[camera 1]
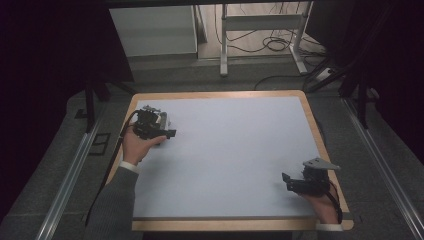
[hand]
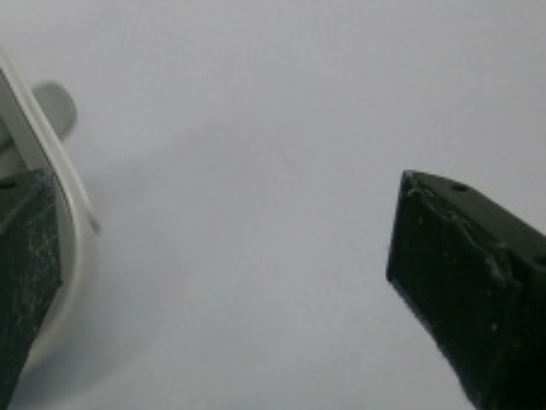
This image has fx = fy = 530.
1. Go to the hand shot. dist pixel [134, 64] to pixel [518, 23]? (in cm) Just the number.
19.8
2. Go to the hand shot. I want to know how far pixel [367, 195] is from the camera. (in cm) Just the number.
23.3
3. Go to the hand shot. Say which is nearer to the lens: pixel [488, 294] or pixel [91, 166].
pixel [488, 294]
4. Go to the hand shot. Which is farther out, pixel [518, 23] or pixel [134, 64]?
pixel [518, 23]
